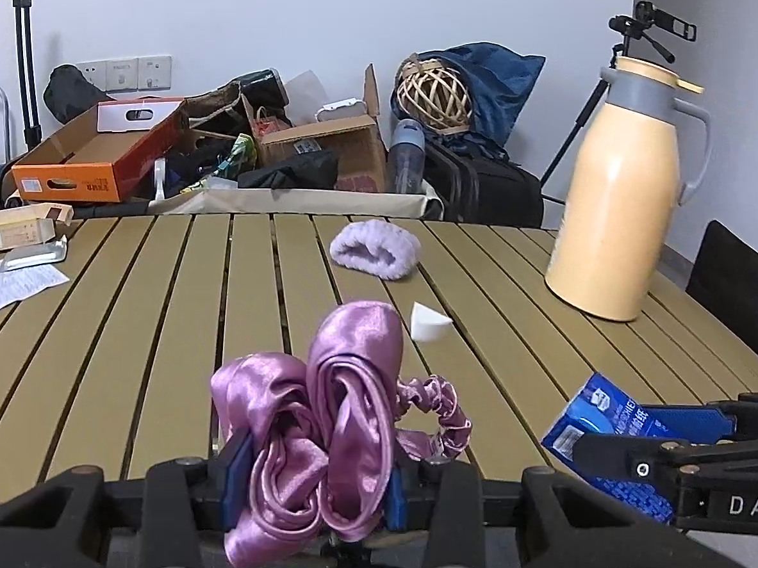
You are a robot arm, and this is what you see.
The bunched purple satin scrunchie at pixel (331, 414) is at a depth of 129 millimeters.
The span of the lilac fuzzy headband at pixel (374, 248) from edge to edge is 68 millimeters.
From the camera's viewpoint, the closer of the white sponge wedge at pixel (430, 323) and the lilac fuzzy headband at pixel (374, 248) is the white sponge wedge.
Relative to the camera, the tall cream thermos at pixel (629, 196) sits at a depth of 437 millimeters.
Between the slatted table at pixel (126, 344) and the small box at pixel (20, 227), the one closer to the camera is the slatted table.
